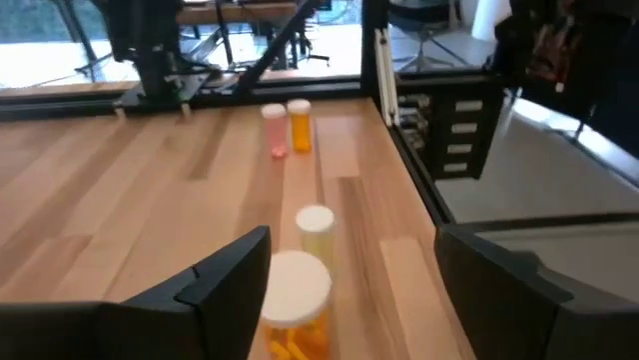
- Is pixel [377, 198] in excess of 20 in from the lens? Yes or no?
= no
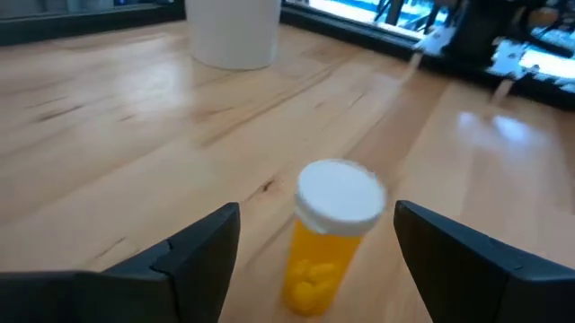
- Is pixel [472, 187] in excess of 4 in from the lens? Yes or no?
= yes
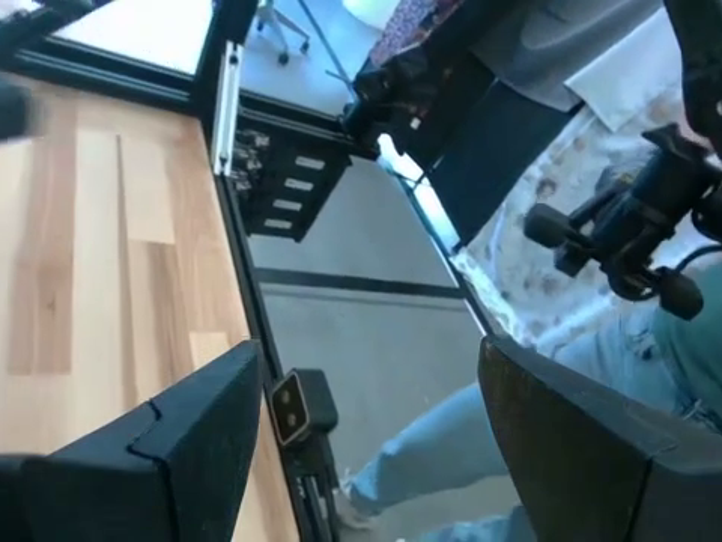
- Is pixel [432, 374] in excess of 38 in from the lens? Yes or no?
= yes
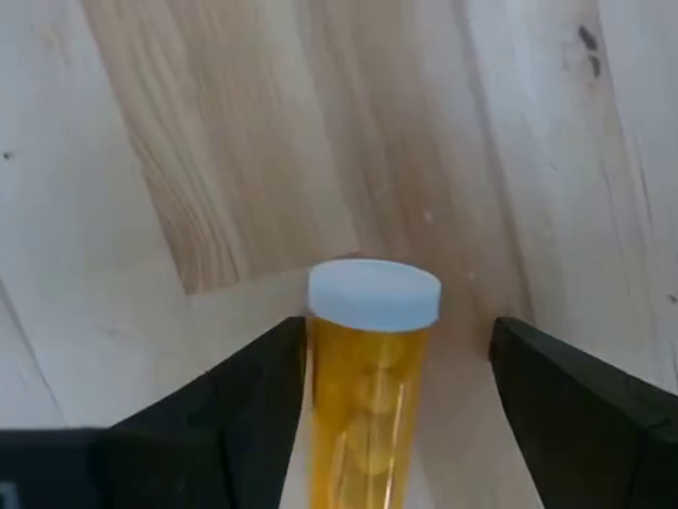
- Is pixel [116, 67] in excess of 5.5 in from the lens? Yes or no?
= no
